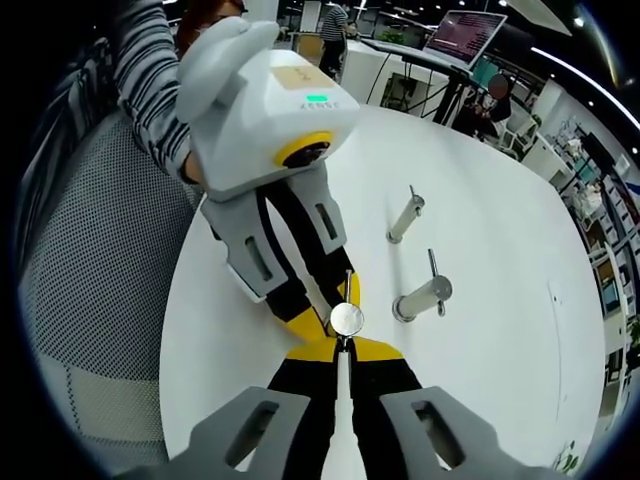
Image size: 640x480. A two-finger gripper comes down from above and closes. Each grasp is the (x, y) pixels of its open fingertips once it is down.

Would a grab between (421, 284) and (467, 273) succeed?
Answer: No

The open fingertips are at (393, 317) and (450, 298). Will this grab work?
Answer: Yes

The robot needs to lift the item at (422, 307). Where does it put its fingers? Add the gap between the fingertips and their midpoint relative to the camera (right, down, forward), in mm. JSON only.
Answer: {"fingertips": [[394, 316], [438, 273]], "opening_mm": 63, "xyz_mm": [71, 40, 161]}

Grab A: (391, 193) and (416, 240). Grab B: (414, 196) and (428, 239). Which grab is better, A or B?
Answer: A

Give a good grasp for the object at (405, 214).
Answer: [[388, 220], [420, 217]]

